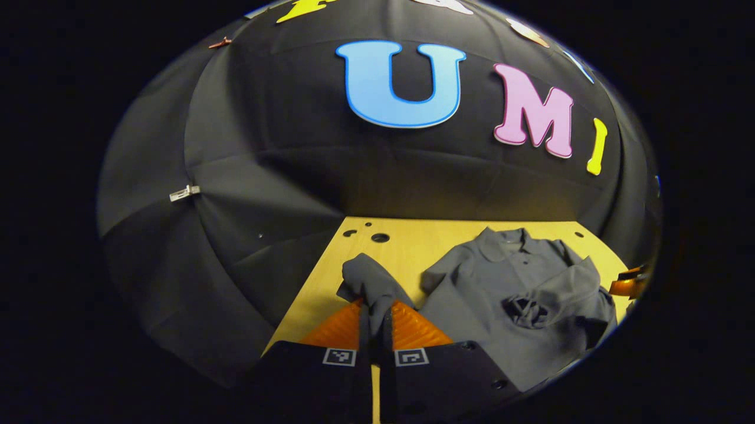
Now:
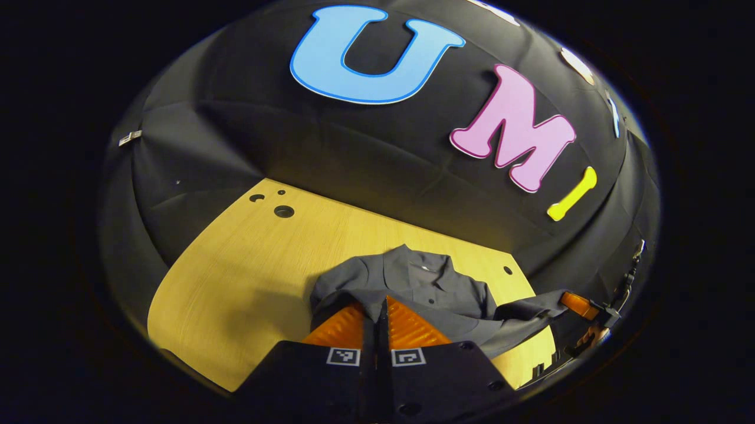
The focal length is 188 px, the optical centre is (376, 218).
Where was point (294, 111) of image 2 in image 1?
[365, 145]
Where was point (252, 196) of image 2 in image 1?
[345, 232]
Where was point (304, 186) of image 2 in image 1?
[385, 214]
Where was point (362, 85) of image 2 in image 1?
[418, 111]
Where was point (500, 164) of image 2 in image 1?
[536, 143]
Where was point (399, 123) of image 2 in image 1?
[455, 135]
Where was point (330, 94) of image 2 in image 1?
[397, 125]
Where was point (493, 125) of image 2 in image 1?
[518, 114]
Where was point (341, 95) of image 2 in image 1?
[406, 123]
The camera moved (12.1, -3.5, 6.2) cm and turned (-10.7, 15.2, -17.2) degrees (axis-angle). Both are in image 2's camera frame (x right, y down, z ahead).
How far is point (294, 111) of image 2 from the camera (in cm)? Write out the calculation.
In image 1: (365, 145)
Lens distortion: too large to triangulate
Depth: about 32.6 cm
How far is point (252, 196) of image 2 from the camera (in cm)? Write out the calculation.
In image 1: (345, 232)
Lens distortion: too large to triangulate
Depth: about 46.3 cm
